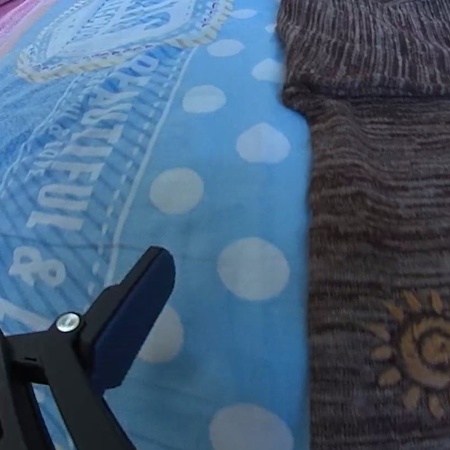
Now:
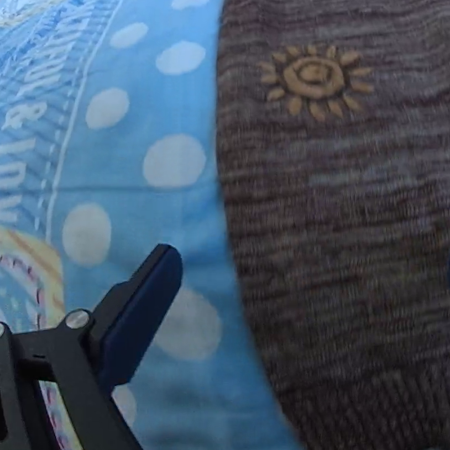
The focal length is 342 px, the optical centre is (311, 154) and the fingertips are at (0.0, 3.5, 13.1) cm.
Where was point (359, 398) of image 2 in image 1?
out of view
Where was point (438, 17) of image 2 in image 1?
out of view
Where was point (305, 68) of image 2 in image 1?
[428, 339]
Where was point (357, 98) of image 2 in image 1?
out of view
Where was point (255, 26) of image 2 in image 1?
[364, 248]
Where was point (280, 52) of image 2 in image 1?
[396, 301]
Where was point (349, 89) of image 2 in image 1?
out of view
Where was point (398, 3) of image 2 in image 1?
out of view
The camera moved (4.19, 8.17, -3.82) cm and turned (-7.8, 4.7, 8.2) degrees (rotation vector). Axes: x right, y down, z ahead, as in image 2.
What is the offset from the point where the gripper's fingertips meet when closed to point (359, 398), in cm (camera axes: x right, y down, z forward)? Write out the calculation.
Match in image 1: out of view, so can't triangulate
Depth by eye ≈ 8.8 cm
Right of the camera ≈ 1.5 cm
Down from the camera ≈ 7.7 cm
From the fingertips = (right, down, depth) - fingertips = (1.5, 7.7, 8.8) - (0.0, 3.5, 13.1) = (1.5, 4.2, -4.3) cm
Between the fingers? no
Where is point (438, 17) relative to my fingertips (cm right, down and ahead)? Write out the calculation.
Match in image 1: out of view, so can't triangulate
Depth by eye ≈ 16.2 cm
Right of the camera ≈ 6.7 cm
Down from the camera ≈ -7.3 cm
From the fingertips = (right, down, depth) - fingertips = (6.7, -7.3, 16.2) - (0.0, 3.5, 13.1) = (6.7, -10.8, 3.1) cm
Between the fingers? no
